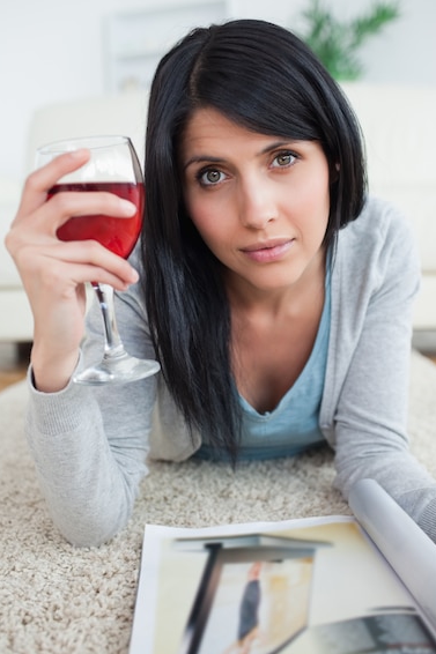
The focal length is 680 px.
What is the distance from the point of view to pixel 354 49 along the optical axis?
4.53 metres

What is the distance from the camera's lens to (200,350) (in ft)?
3.66

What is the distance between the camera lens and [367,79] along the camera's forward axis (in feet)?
15.6

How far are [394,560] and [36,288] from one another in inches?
19.9

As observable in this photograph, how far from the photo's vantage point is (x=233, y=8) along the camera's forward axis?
4804mm

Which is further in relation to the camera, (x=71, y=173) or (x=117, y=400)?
(x=117, y=400)

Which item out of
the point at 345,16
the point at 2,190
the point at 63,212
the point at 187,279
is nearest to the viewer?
the point at 63,212

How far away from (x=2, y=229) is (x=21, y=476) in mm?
1232

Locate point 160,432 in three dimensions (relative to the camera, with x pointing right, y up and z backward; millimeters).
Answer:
(-108, -197, -1260)

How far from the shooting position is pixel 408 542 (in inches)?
30.1

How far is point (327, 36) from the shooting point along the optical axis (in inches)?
176

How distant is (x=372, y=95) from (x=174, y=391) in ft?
8.09

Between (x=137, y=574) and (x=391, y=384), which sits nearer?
(x=137, y=574)

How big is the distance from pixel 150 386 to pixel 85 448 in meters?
0.23

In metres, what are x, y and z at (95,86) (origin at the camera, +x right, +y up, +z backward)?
(-0.92, 1.81, -5.13)

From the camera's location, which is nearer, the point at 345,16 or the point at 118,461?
the point at 118,461

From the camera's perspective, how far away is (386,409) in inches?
44.2

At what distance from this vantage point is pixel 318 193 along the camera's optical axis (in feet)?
3.22

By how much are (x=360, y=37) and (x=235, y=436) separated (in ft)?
12.9

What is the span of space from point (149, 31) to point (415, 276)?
4.37 m

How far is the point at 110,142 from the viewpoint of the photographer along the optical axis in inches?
27.4

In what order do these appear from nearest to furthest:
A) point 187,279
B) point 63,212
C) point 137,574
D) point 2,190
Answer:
point 63,212, point 137,574, point 187,279, point 2,190

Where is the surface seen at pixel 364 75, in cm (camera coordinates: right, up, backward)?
(102, 174, -474)
